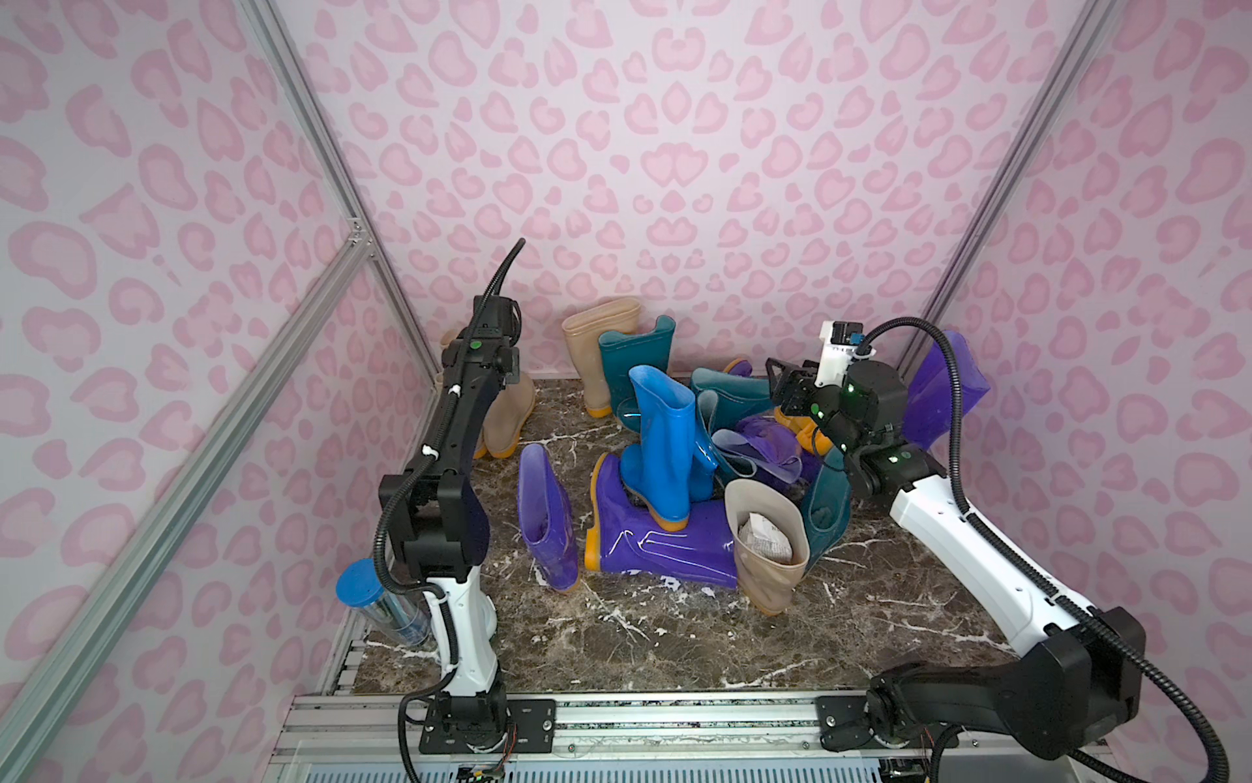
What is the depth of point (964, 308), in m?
1.043
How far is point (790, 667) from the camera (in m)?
0.807
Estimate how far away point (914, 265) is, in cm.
103.9
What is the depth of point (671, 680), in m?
0.796
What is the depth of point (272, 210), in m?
0.752
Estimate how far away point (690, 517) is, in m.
0.881
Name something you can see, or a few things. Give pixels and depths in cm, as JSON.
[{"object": "beige boot with paper stuffing", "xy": [769, 522], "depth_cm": 74.8}, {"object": "purple boot lying centre", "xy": [622, 537], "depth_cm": 87.7}, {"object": "blue boot upright", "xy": [669, 468], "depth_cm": 81.0}, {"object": "aluminium diagonal brace", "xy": [167, 516], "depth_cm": 54.8}, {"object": "teal boot standing at back", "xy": [621, 352], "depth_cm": 94.2}]
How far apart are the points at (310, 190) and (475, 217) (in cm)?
27.0
